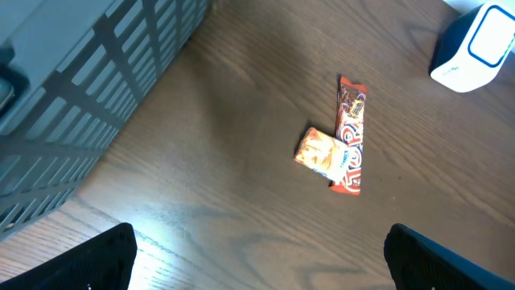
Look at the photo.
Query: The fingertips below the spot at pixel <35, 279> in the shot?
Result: no
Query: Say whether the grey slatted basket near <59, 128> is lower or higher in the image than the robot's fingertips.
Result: higher
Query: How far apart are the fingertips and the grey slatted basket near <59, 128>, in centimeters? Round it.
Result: 16
